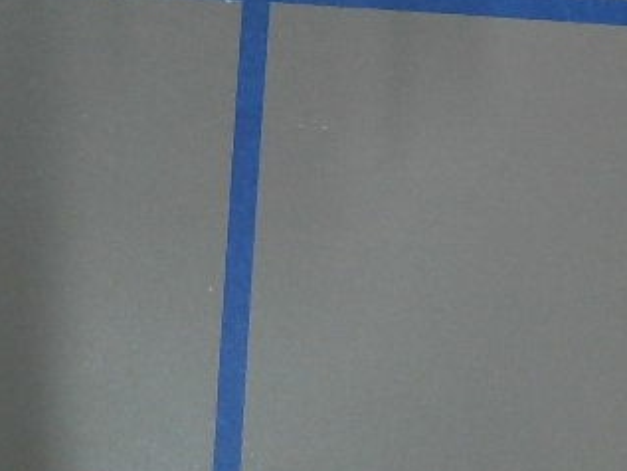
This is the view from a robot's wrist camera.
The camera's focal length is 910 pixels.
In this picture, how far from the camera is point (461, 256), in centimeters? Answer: 34 cm
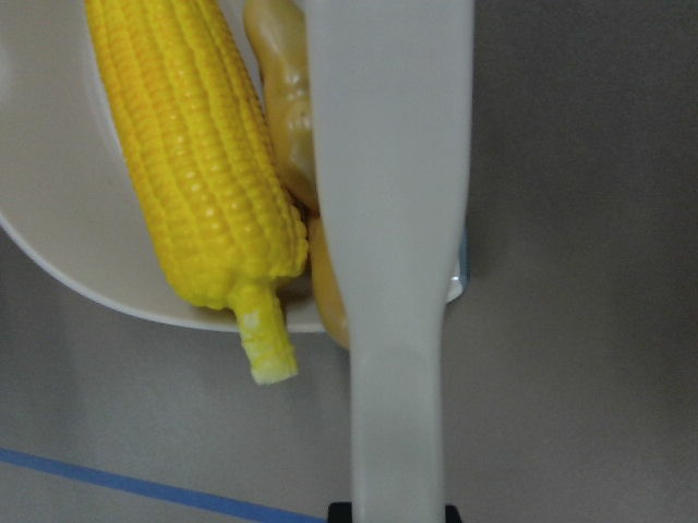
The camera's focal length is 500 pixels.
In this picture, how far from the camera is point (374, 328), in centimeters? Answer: 11 cm
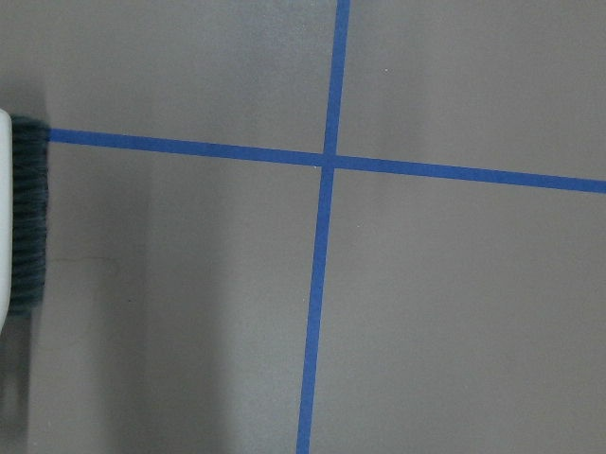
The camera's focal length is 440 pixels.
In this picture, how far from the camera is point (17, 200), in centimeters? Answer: 32 cm
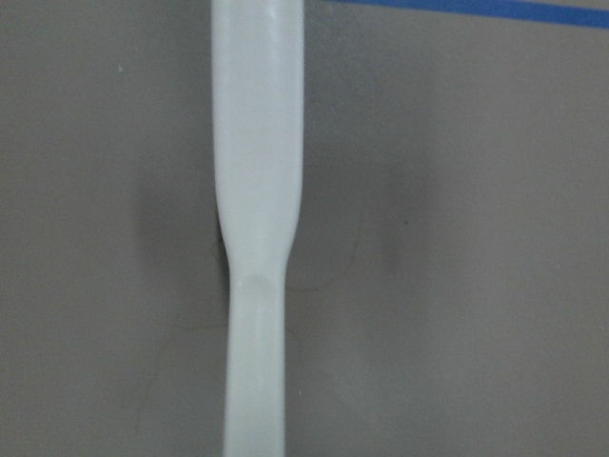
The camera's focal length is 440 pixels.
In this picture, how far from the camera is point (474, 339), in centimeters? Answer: 25 cm
